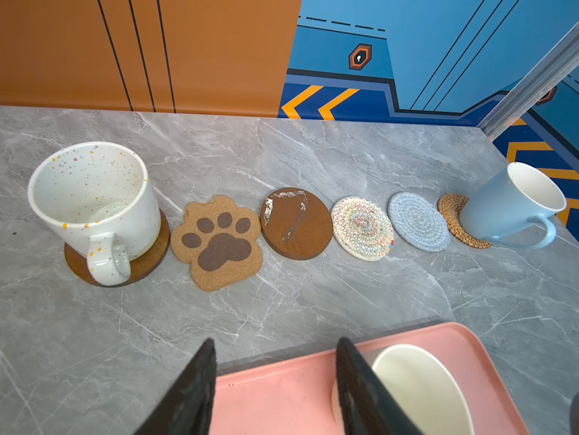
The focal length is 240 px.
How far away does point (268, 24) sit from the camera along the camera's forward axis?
375mm

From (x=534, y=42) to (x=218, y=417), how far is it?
82.6 centimetres

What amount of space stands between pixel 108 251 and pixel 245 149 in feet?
0.91

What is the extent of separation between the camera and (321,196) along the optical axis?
40.4 cm

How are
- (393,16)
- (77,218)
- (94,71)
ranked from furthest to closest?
1. (393,16)
2. (94,71)
3. (77,218)

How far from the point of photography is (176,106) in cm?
44.4

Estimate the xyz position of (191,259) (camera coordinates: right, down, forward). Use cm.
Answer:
(-12.0, 4.7, 29.4)

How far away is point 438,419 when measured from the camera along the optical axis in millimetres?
203

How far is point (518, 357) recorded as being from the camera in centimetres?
34.5

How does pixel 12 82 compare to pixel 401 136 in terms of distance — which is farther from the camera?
pixel 401 136

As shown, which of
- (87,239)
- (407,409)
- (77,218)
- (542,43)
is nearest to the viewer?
(87,239)

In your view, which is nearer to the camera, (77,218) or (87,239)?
(87,239)

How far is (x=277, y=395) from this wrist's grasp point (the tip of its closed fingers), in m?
0.20

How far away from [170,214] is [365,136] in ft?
1.34

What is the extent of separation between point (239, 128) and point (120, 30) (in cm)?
20.9

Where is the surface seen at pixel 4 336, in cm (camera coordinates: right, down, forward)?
(-27.2, 10.6, 22.0)

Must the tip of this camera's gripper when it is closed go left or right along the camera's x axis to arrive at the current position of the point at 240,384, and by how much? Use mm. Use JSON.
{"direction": "left", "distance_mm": 44}

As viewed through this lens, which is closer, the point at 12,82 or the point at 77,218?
the point at 77,218

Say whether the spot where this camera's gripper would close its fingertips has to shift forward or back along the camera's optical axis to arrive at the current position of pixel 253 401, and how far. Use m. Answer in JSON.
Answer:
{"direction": "forward", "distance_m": 0.148}

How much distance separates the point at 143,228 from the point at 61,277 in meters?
0.12

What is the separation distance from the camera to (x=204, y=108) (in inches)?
18.06

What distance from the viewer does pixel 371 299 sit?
0.33 meters

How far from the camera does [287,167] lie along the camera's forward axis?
42.1 centimetres

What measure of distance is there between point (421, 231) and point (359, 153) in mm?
178

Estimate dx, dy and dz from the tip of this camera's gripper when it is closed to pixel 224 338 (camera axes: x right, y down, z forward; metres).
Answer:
(-0.066, 0.075, 0.172)

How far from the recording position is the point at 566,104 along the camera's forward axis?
560 millimetres

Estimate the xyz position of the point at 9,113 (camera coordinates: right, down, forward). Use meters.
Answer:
(-0.420, -0.146, 0.340)
